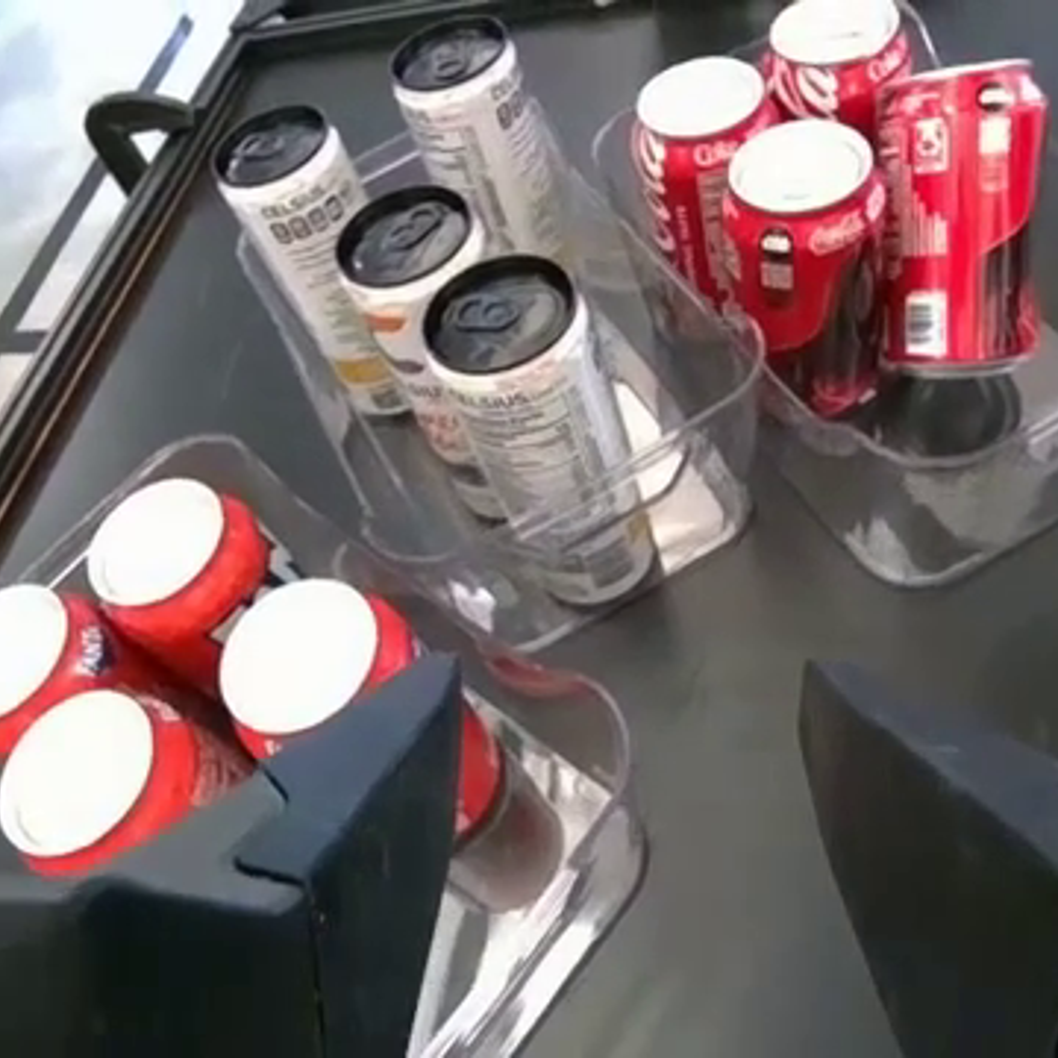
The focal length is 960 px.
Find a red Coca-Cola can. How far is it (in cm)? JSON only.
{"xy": [806, 204], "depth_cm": 35.6}
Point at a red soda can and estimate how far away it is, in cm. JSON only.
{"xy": [706, 107], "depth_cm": 40.4}
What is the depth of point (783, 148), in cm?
37.8
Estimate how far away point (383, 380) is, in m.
0.504
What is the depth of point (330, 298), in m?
0.451
